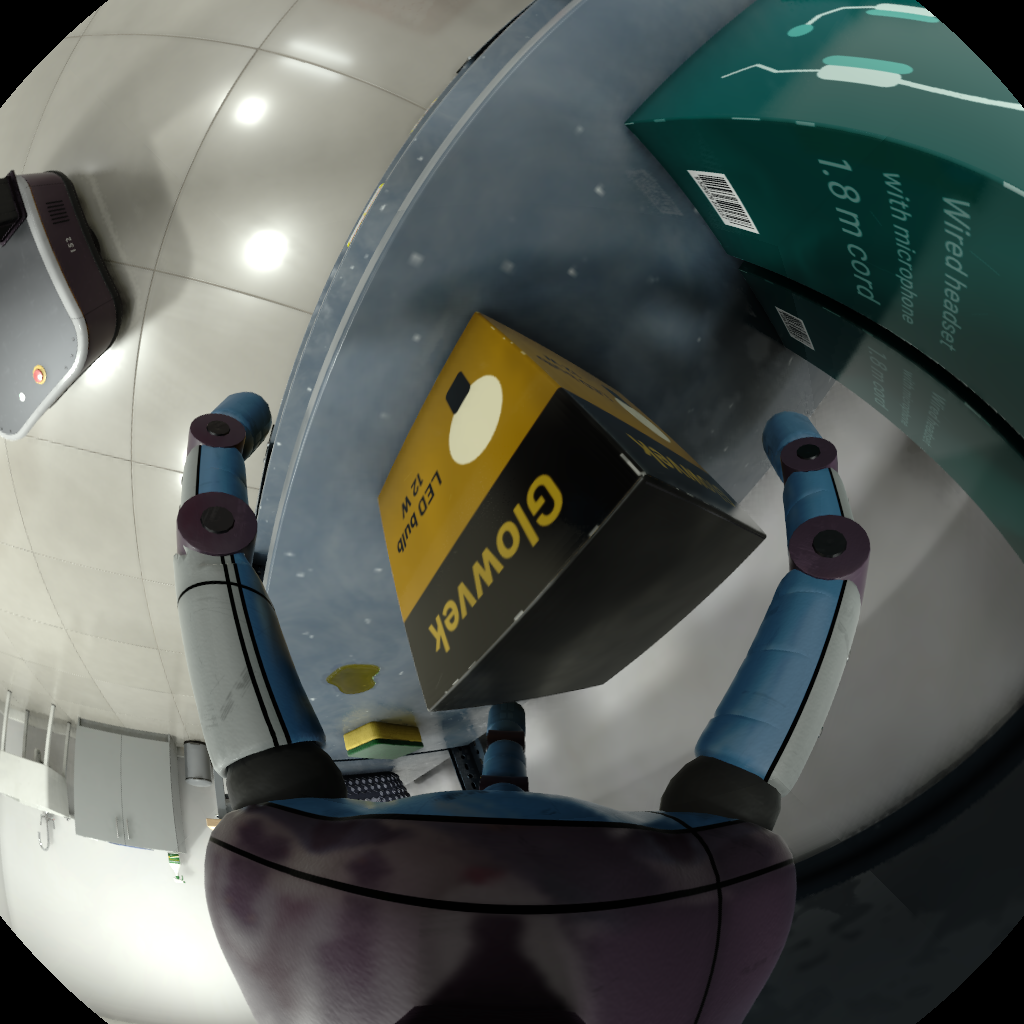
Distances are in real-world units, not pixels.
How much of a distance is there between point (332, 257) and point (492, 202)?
3.012 ft

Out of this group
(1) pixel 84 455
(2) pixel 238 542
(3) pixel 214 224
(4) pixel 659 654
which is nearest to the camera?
(2) pixel 238 542

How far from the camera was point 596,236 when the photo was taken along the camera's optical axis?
145 mm

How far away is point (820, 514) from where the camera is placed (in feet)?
0.21

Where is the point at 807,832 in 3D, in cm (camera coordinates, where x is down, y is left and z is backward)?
(34.8, -32.1, -23.6)

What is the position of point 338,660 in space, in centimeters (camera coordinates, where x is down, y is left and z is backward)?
(12.8, 14.9, -30.0)

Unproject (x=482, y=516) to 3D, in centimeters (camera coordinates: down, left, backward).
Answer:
(0.1, 0.9, -11.9)

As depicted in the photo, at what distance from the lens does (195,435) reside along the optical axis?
0.239ft

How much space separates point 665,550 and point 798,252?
14.8cm

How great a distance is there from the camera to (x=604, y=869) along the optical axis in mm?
20

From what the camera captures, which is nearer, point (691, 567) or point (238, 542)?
point (238, 542)

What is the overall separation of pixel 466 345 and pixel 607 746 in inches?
21.15

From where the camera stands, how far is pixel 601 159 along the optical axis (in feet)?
0.39

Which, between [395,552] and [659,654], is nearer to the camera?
[395,552]

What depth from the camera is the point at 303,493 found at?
0.599 ft

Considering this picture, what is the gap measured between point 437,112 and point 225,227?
2.186 ft

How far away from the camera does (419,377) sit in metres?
0.17

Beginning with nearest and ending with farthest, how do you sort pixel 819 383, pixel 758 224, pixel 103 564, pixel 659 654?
pixel 758 224 → pixel 819 383 → pixel 659 654 → pixel 103 564

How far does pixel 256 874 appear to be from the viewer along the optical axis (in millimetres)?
22

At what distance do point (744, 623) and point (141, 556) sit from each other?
181.0cm

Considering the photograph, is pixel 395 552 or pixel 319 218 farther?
pixel 319 218

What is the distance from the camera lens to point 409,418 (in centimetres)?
17.9

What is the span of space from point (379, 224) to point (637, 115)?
42.5 centimetres
